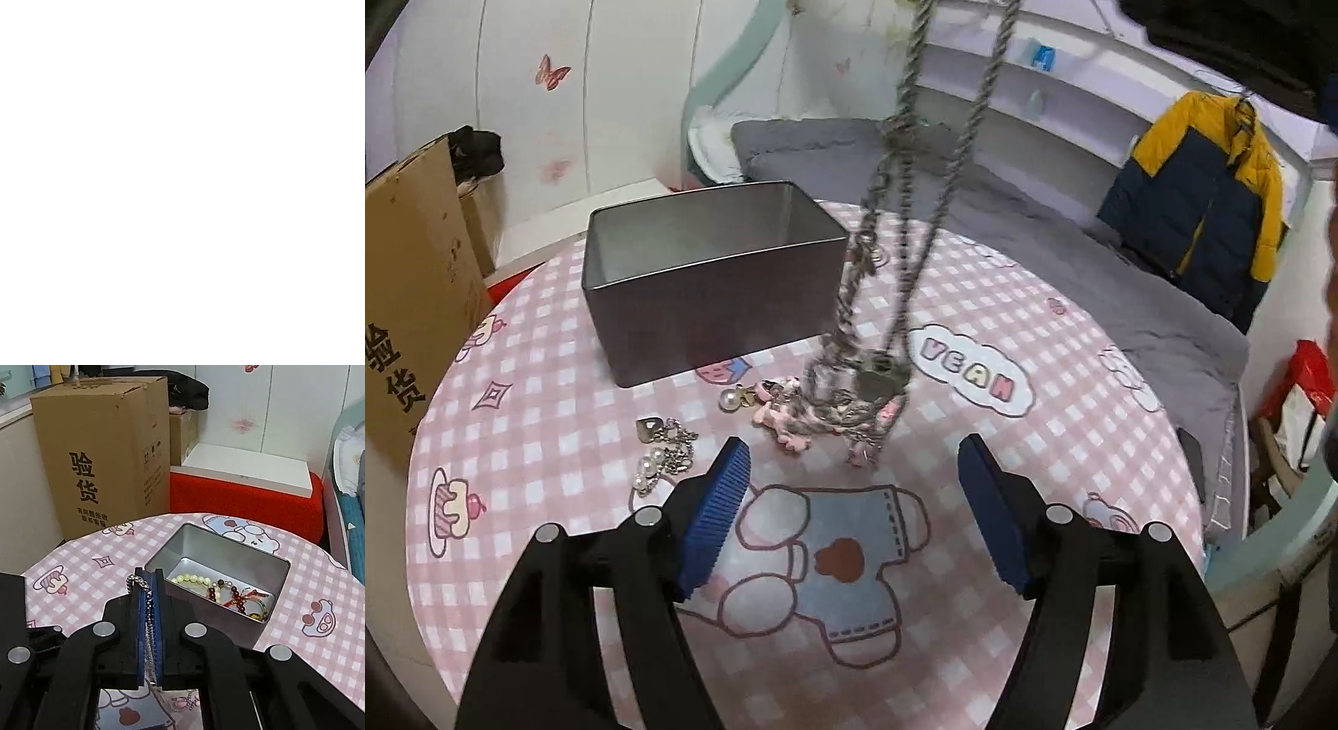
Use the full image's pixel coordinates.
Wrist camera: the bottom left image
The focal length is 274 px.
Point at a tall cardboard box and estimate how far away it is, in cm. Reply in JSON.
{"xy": [102, 454], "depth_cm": 92.5}
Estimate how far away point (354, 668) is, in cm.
20.8
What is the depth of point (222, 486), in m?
1.195
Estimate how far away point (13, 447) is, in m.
0.945
